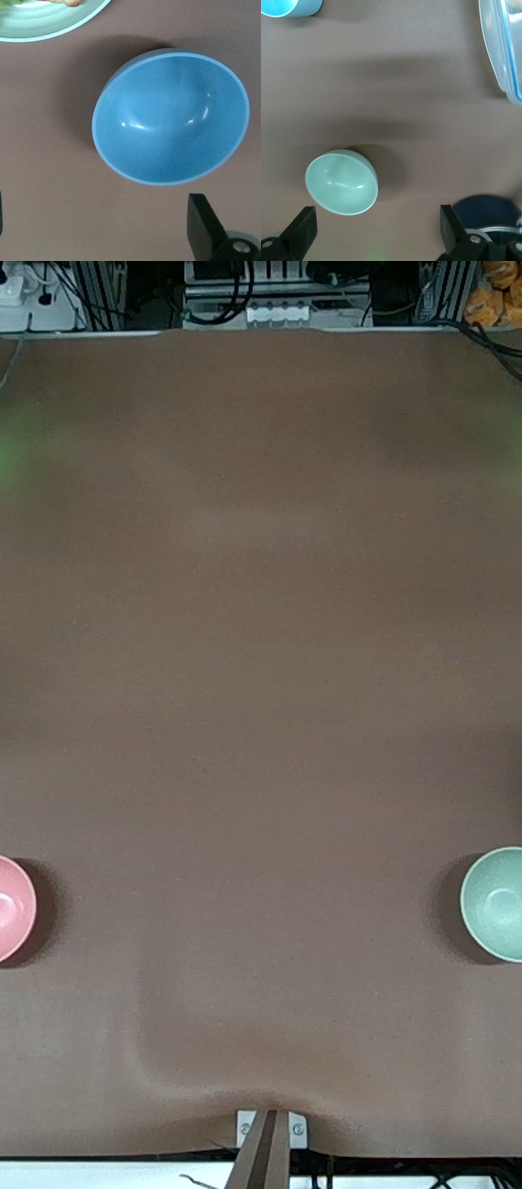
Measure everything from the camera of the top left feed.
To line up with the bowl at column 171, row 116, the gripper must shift right.
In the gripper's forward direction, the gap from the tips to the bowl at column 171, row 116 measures 15.2 centimeters.
